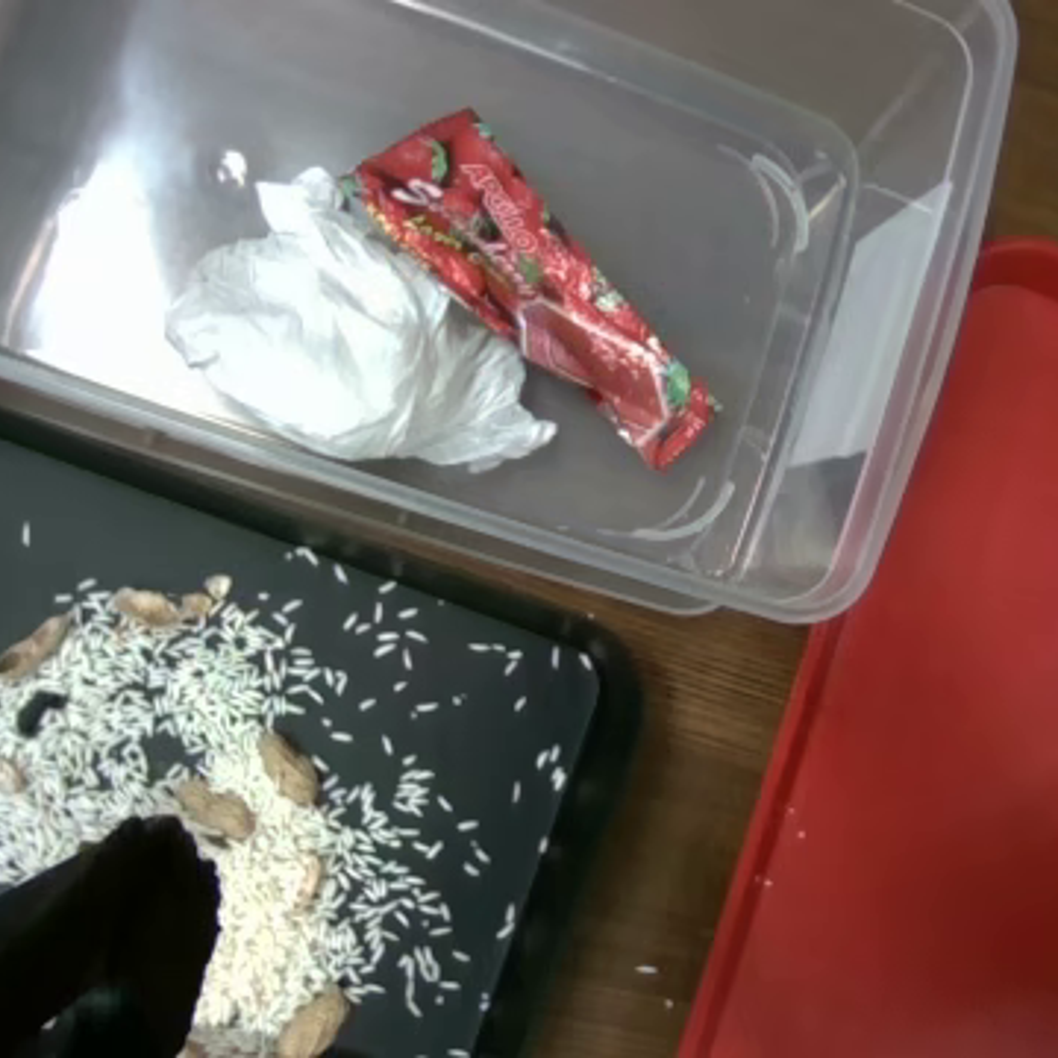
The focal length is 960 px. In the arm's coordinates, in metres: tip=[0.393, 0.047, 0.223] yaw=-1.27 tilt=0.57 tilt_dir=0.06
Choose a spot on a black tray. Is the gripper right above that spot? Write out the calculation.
Black tray: pixel (565, 692)
Going straight down, the gripper lands at: (559, 695)
Offset right in the picture ≈ 0.001 m
Offset up in the picture ≈ 0.001 m
Picture right, in the arm's axes = (cos(yaw), sin(yaw)) = (cos(-1.27), sin(-1.27)) = (0.296, -0.955)
Picture up, in the arm's axes = (-sin(yaw), cos(yaw)) = (0.955, 0.296)
Move = offset right * picture right + offset up * picture up = 0.001 * (0.296, -0.955) + 0.001 * (0.955, 0.296) = (0.001, -0.001) m
Goal = tip + move = (0.393, 0.047) + (0.001, -0.001) = (0.394, 0.046) m
Length of the move = sqrt(0.001^2 + (-0.001)^2) = 0.001 m
Lined up (within 0.02 m)? 0.001 < 0.02, so yes
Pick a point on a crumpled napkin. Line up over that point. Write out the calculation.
Crumpled napkin: pixel (362, 351)
Going straight down, the gripper lands at: (559, 695)
Offset right in the picture ≈ -0.062 m
Offset up in the picture ≈ 0.103 m
Picture right, in the arm's axes = (cos(yaw), sin(yaw)) = (cos(-1.27), sin(-1.27)) = (0.296, -0.955)
Picture up, in the arm's axes = (-sin(yaw), cos(yaw)) = (0.955, 0.296)
Move = offset right * picture right + offset up * picture up = -0.062 * (0.296, -0.955) + 0.103 * (0.955, 0.296) = (0.080, 0.090) m
Goal = tip + move = (0.393, 0.047) + (0.080, 0.090) = (0.473, 0.137) m
Length of the move = sqrt(0.080^2 + 0.090^2) = 0.120 m
Already lined up (within 0.02 m)? 0.120 >= 0.02, so no
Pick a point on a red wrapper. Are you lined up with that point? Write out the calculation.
Red wrapper: pixel (536, 280)
Going straight down, the gripper lands at: (559, 695)
Offset right in the picture ≈ -0.012 m
Offset up in the picture ≈ 0.138 m
Picture right, in the arm's axes = (cos(yaw), sin(yaw)) = (cos(-1.27), sin(-1.27)) = (0.296, -0.955)
Picture up, in the arm's axes = (-sin(yaw), cos(yaw)) = (0.955, 0.296)
Move = offset right * picture right + offset up * picture up = -0.012 * (0.296, -0.955) + 0.138 * (0.955, 0.296) = (0.128, 0.052) m
Goal = tip + move = (0.393, 0.047) + (0.128, 0.052) = (0.521, 0.099) m
Length of the move = sqrt(0.128^2 + 0.052^2) = 0.138 m
Lined up (within 0.02 m)? 0.138 >= 0.02, so no
